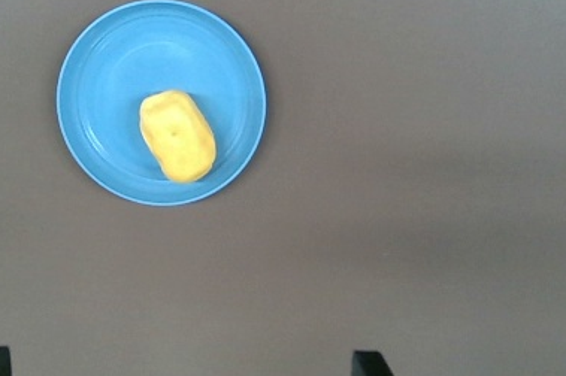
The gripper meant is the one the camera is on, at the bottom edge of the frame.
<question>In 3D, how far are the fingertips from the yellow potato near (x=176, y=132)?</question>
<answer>37.5 cm.</answer>
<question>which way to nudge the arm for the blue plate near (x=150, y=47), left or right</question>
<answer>Left.</answer>
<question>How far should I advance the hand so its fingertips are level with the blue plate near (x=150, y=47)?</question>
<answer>40.7 cm.</answer>
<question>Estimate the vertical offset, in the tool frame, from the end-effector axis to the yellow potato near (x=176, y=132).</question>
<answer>3.6 cm up.</answer>
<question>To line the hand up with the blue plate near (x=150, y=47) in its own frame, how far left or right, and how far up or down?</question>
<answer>5.7 cm left; 11.5 cm up.</answer>
